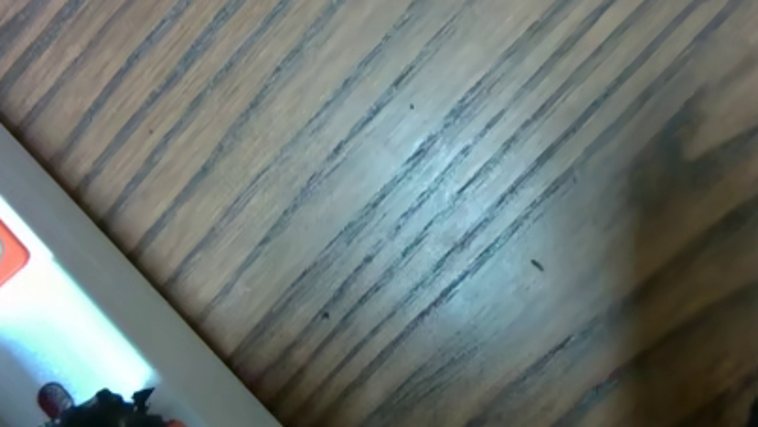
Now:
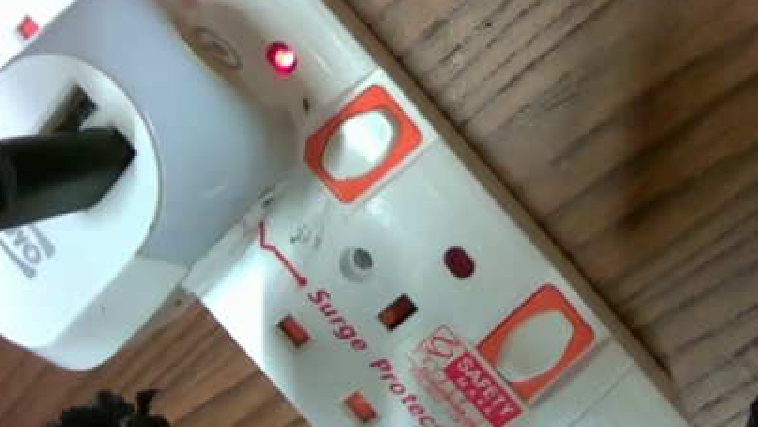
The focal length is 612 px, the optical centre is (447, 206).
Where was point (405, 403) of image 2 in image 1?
out of view
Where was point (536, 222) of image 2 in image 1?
out of view
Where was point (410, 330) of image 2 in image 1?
out of view
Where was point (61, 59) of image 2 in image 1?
out of view
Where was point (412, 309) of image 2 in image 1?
out of view
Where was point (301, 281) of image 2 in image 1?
out of view
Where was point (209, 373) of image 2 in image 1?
out of view
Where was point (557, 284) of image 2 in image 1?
out of view
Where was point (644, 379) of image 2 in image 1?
out of view
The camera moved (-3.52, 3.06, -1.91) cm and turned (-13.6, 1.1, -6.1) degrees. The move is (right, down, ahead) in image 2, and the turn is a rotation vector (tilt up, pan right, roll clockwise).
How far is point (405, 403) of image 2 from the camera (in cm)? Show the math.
In image 1: out of view, so can't triangulate
Depth by eye ≈ 13.1 cm
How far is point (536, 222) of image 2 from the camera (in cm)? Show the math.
In image 1: out of view, so can't triangulate
Depth by eye ≈ 14.3 cm
